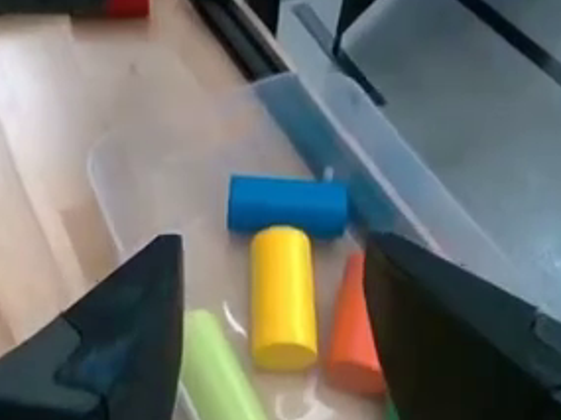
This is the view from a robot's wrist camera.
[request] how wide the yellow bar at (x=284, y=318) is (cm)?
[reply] 2.8
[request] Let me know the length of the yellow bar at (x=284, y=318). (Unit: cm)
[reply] 6.6
